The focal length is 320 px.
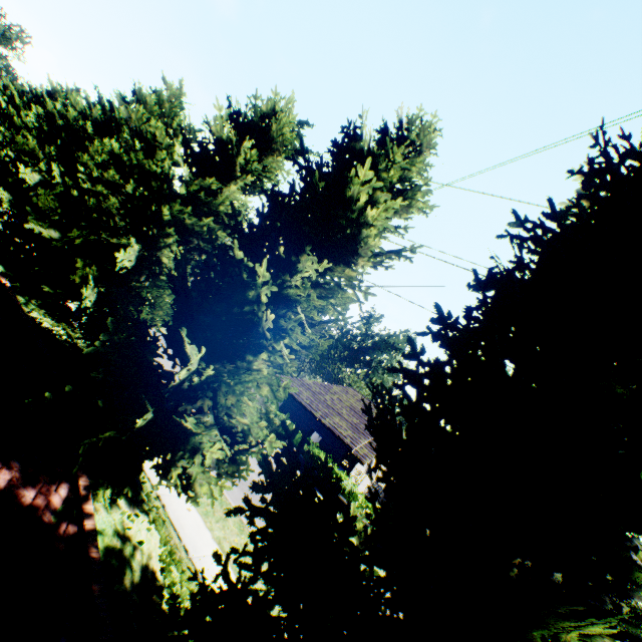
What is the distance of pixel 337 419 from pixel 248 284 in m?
23.4

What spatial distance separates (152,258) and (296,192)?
5.48m

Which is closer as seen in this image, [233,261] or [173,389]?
[173,389]

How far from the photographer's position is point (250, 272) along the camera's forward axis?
7.14 meters

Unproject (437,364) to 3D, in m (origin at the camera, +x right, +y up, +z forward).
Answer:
(1.50, -0.56, 4.12)

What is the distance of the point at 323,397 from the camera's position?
2961 centimetres

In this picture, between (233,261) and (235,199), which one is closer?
(233,261)

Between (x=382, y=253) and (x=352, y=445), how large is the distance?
20251mm

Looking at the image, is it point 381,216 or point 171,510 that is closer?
point 381,216

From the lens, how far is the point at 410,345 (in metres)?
5.04

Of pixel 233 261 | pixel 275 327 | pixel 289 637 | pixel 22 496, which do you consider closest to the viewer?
pixel 289 637

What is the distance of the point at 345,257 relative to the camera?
7.49 m

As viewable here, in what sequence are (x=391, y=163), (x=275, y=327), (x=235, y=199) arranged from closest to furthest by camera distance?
1. (x=275, y=327)
2. (x=391, y=163)
3. (x=235, y=199)

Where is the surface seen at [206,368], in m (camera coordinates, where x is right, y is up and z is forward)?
(-2.09, -0.87, 5.83)

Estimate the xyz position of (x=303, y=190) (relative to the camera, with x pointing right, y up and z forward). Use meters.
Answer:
(-0.39, 2.89, 7.09)

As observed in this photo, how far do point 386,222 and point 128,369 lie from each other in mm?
5553

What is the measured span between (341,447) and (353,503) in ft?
64.4

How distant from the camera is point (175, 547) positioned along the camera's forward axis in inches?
261

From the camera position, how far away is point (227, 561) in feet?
12.1

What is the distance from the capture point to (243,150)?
10.0 meters

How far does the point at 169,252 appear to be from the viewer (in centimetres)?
993

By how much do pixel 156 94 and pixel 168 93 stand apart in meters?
0.88

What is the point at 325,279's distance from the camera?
7.61 m
